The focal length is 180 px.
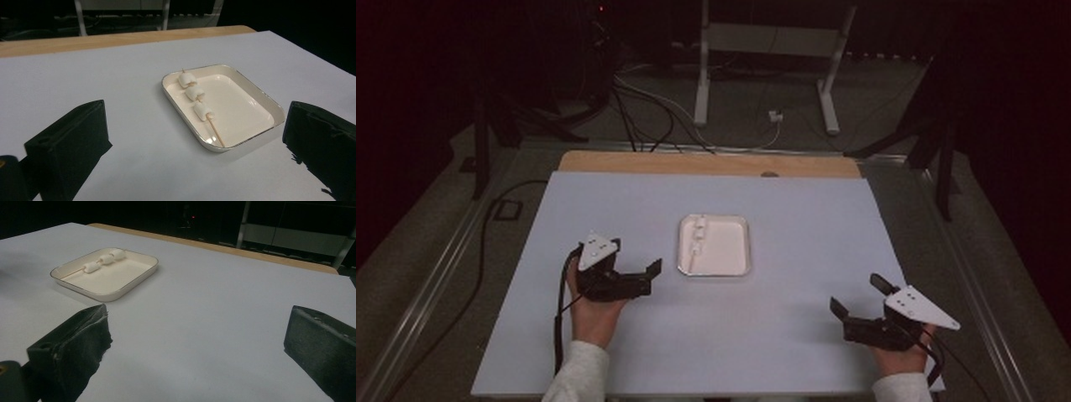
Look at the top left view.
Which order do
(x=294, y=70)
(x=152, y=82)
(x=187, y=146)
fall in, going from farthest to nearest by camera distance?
(x=294, y=70) → (x=152, y=82) → (x=187, y=146)

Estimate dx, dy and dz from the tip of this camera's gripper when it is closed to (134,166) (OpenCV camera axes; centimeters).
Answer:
(-5.6, 6.2, 7.9)

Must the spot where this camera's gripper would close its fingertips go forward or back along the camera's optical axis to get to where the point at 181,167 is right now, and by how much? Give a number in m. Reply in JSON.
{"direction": "forward", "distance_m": 0.086}

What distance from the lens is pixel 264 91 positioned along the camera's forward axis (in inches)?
13.05

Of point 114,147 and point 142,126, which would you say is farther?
point 142,126

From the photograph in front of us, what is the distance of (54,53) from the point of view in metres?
0.314

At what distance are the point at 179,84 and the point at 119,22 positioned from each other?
6.147 ft

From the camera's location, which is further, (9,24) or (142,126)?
(9,24)

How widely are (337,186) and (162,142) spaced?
0.176 m

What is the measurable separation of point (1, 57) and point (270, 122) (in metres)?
0.455

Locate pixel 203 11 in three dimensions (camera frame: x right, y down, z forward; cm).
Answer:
(34.1, -119.9, 242.8)

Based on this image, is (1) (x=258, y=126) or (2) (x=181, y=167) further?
(1) (x=258, y=126)

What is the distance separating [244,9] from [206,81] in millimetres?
950

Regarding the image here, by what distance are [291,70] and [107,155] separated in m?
0.415

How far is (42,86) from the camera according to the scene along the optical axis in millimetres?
254

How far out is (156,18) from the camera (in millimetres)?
2071

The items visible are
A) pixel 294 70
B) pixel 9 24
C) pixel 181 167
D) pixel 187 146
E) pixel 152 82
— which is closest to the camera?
pixel 181 167

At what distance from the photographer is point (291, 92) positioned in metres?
0.343

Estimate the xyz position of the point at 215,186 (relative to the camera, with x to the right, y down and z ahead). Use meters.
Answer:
(0.040, 0.090, 0.191)

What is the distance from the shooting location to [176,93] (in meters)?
0.286

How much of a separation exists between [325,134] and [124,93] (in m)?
0.246

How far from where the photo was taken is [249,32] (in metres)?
0.602

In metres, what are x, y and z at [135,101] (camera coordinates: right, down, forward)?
(-0.061, 0.001, 0.262)

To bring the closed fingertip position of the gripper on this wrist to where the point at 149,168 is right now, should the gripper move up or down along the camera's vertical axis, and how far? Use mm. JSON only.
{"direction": "down", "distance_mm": 65}

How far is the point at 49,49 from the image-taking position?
350 millimetres

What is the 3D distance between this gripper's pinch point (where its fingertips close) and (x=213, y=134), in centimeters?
13.6

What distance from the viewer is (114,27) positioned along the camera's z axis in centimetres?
179.7
